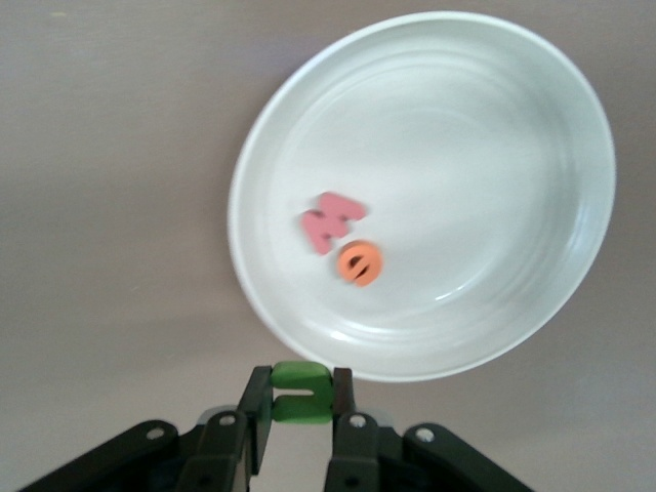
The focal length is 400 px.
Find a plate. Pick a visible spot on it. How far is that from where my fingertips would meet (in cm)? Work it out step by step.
Where the fingertips would meet: at (304, 392), depth ≈ 16.4 cm
Plate: at (449, 122), depth ≈ 20.3 cm
Ahead = object depth − fingertip depth = 20.3 − 16.4 = 3.9 cm
Right of the fingertips ≈ 7.2 cm
Down from the fingertips ≈ -12.4 cm
Distance = √(ahead² + right² + down²) = √(3.9² + 7.2² + (-12.4)²) = 14.9 cm
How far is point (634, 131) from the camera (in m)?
0.216
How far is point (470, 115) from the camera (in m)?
0.201
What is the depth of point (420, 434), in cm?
10.9
